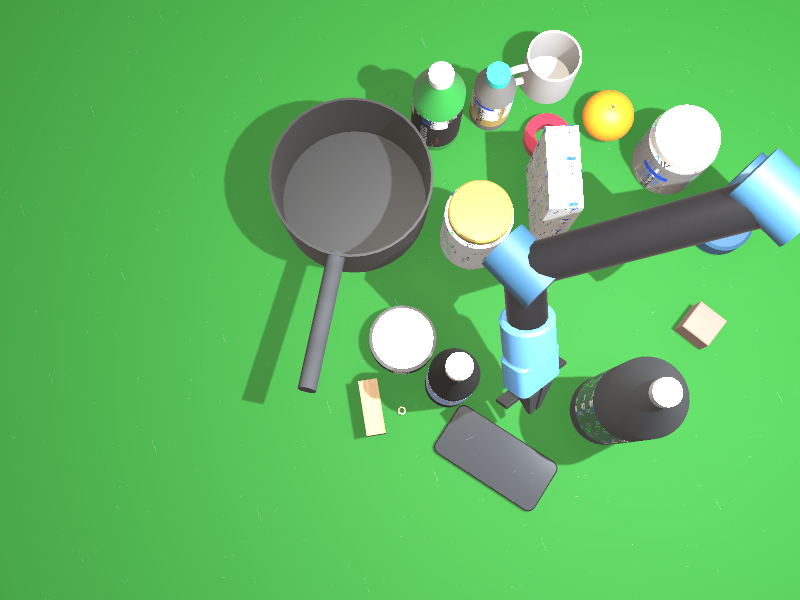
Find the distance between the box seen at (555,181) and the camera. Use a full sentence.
The box seen at (555,181) is at a depth of 1.19 m.
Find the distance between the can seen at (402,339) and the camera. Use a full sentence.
The can seen at (402,339) is at a depth of 1.30 m.
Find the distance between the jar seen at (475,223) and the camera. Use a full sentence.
The jar seen at (475,223) is at a depth of 1.21 m.
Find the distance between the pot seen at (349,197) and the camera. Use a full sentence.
The pot seen at (349,197) is at a depth of 1.36 m.
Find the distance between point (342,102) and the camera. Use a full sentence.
Point (342,102) is at a depth of 1.27 m.
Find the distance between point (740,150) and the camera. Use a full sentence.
Point (740,150) is at a depth of 1.38 m.
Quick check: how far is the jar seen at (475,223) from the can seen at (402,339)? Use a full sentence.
Between the jar seen at (475,223) and the can seen at (402,339), the distance is 0.19 m.
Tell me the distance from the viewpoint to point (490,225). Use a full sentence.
In this image, the depth of point (490,225) is roughly 1.21 m.
